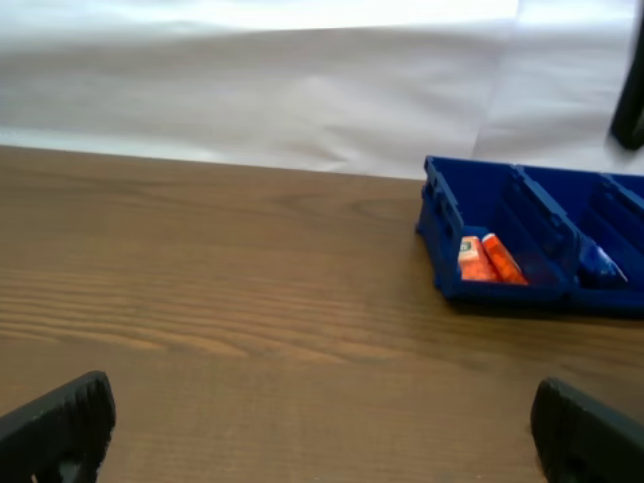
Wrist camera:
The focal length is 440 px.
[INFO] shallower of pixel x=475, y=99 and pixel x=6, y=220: Pixel x=6, y=220
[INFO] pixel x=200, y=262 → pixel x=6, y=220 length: 0.22 m
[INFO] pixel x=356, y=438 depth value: 0.27 m
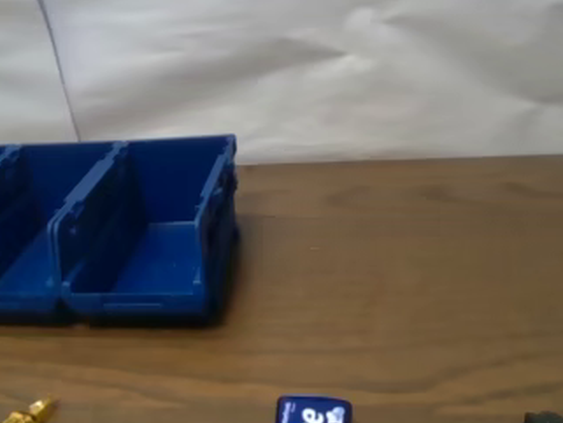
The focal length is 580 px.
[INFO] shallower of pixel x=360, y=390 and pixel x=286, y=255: Pixel x=360, y=390
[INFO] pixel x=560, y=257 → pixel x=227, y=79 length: 0.35 m
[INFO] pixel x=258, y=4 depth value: 0.55 m
